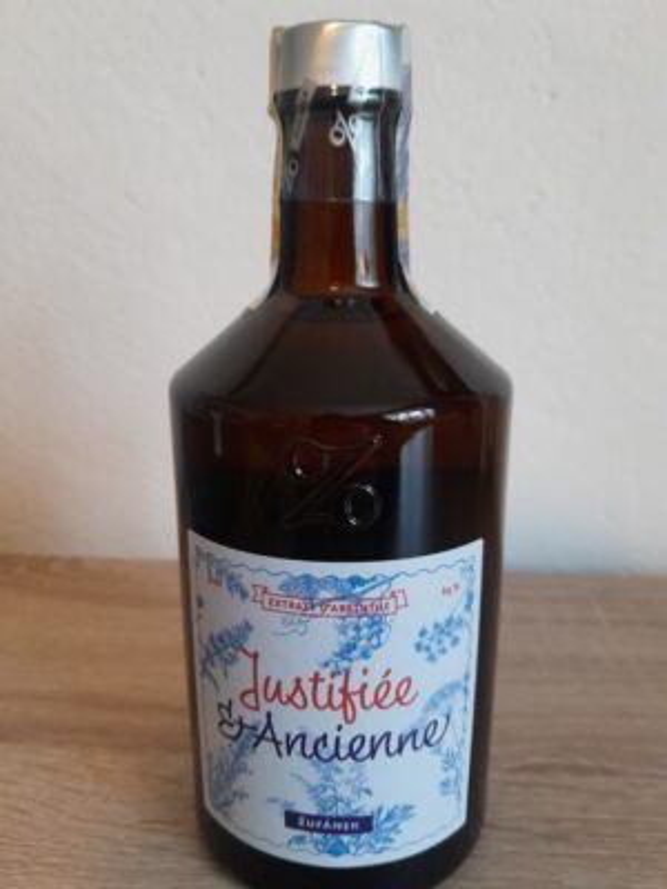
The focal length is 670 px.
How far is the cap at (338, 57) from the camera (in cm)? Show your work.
Opposite edges: (269, 59), (408, 54)
Physical span: about 3.2 cm
Span in the image = sqrt((408 - 269)^2 + (59 - 54)^2) = 139 px
Distance = focal length * physical span / span in the image = 670 * 3.2 / 139 = 15.4 cm
